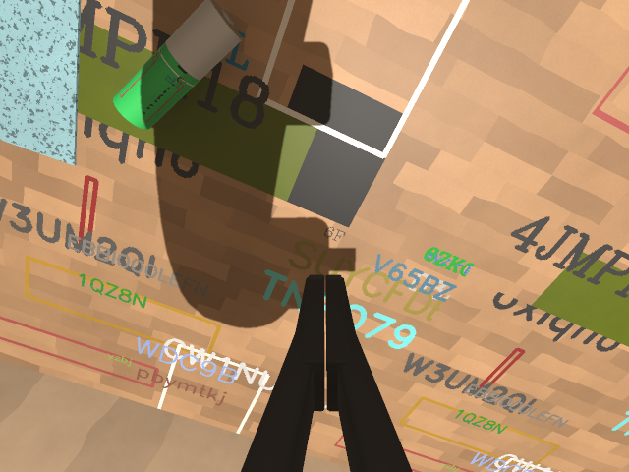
<question>How far off is the battery at x=178, y=65 from whoever took this picture?
[A] 6.9 cm
[B] 14.4 cm</question>
<answer>B</answer>
<question>What is the direct line distance between the point at x=29, y=35 and the point at x=20, y=0?
[A] 7.9 cm
[B] 2.6 cm
[C] 1.5 cm
[D] 4.5 cm</question>
<answer>C</answer>
<question>What's the distance from my viewpoint to the point at x=537, y=17?
[A] 14.7 cm
[B] 9.0 cm
[C] 24.0 cm
[D] 39.2 cm</question>
<answer>A</answer>
<question>Camera distance of the point at x=20, y=0?
[A] 1.8 cm
[B] 15.2 cm
[C] 7.4 cm
[D] 3.6 cm</question>
<answer>B</answer>
<question>Quick one: depth of the point at x=481, y=120?
[A] 10.0 cm
[B] 16.7 cm</question>
<answer>B</answer>
